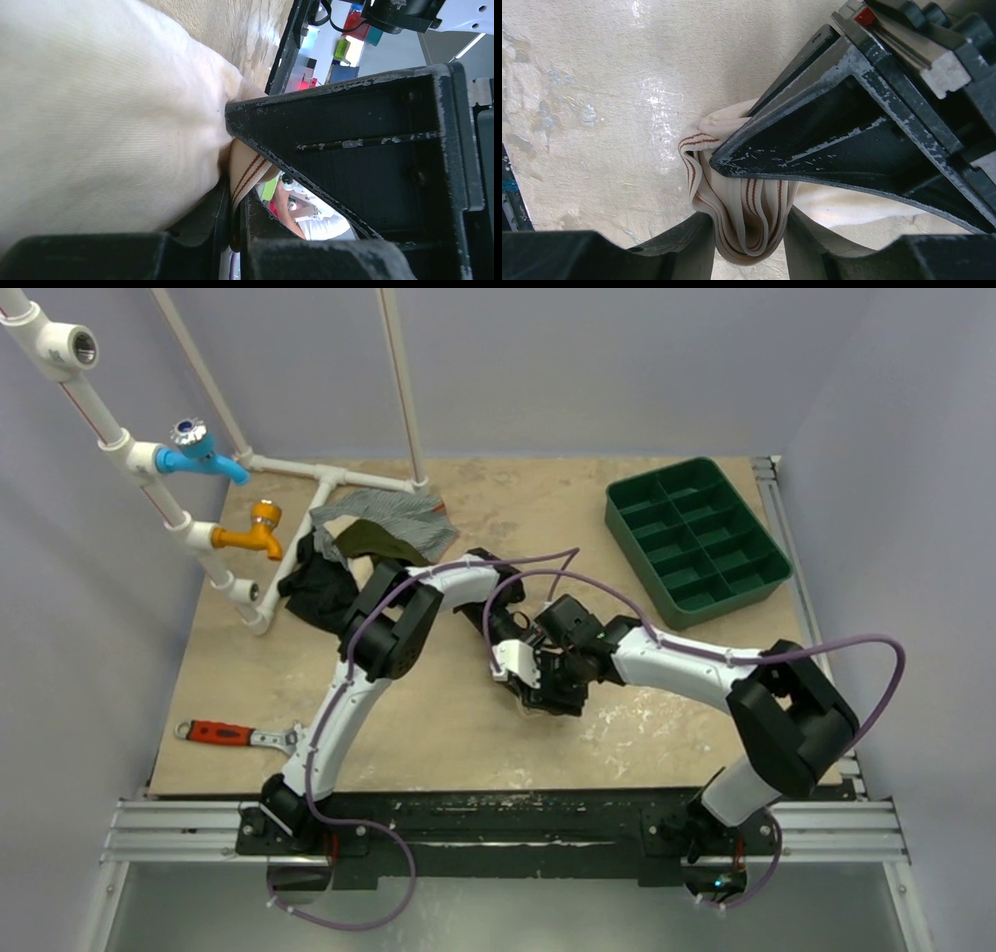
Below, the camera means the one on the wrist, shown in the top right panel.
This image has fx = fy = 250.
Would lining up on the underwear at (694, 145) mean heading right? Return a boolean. False
